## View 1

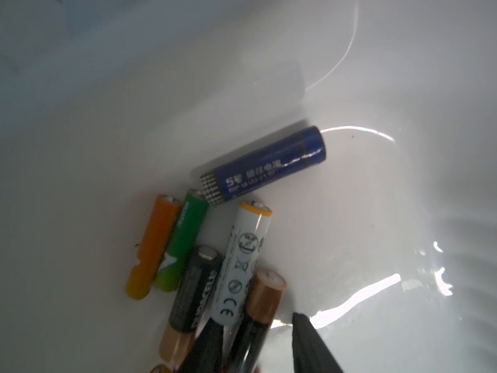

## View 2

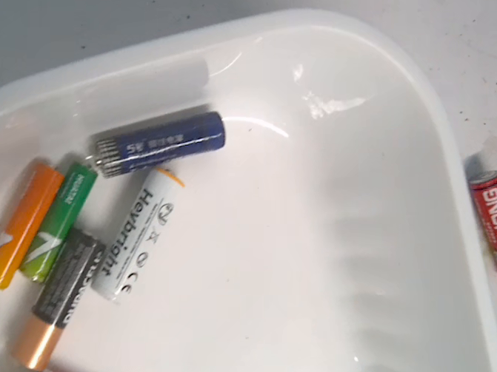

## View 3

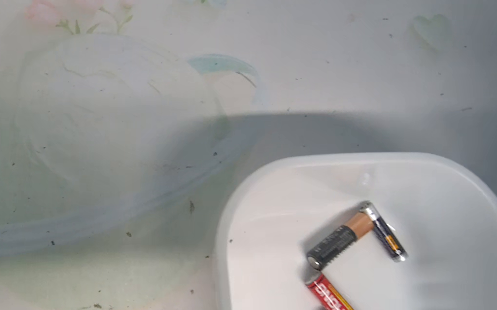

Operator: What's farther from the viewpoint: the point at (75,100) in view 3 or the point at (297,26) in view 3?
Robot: point at (297,26) in view 3
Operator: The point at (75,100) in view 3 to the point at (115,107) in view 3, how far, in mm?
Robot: 29
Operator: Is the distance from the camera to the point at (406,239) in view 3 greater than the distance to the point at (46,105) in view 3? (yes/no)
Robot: yes
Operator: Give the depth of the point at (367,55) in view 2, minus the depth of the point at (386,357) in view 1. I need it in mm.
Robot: 56
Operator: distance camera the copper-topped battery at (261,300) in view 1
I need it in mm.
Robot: 82
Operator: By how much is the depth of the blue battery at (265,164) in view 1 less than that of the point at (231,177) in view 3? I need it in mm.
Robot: 158
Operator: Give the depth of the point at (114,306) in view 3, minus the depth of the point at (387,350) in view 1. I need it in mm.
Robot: 95
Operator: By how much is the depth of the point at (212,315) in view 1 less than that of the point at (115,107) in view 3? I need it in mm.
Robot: 142
